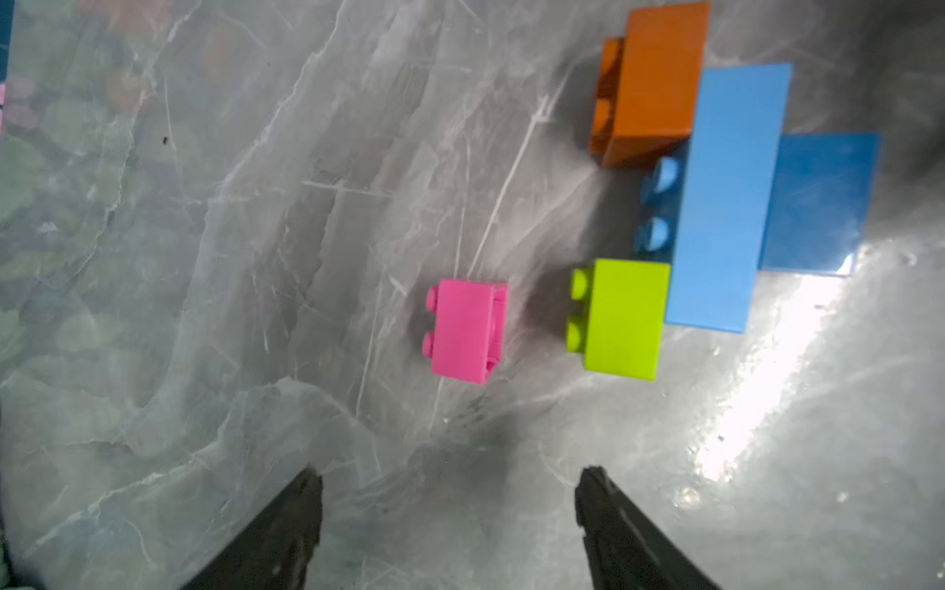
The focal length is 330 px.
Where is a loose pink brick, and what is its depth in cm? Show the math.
Location: (467, 329)
Edges: (460, 380), (469, 281)
Apparent size = sqrt((469 - 460)^2 + (380 - 281)^2) = 99 px
Real size: about 3.2 cm
Distance = focal length * real size / apparent size = 330 * 3.2 / 99 = 10.7 cm
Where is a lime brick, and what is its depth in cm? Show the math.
Location: (621, 319)
Edges: (607, 373), (623, 259)
Apparent size = sqrt((623 - 607)^2 + (373 - 259)^2) = 115 px
Real size: about 3.2 cm
Distance = focal length * real size / apparent size = 330 * 3.2 / 115 = 9.2 cm
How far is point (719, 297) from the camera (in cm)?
8.9
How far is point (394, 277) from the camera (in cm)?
15.3
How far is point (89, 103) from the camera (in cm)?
21.9
